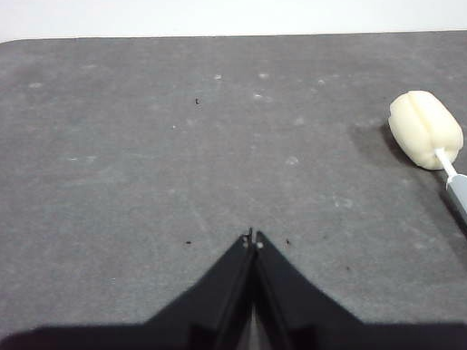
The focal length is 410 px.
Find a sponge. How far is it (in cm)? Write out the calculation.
Pixel: (423, 127)
Opposite edges: (401, 147), (448, 111)
Size in pixels = sqrt((448 - 401)^2 + (147 - 111)^2) = 59 px
Real size: about 5.2 cm
Depth = focal length * real size / size in pixels = 410 * 5.2 / 59 = 36.1 cm
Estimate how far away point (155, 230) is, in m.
0.31
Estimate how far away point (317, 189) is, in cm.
35.2
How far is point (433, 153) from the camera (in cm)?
36.3
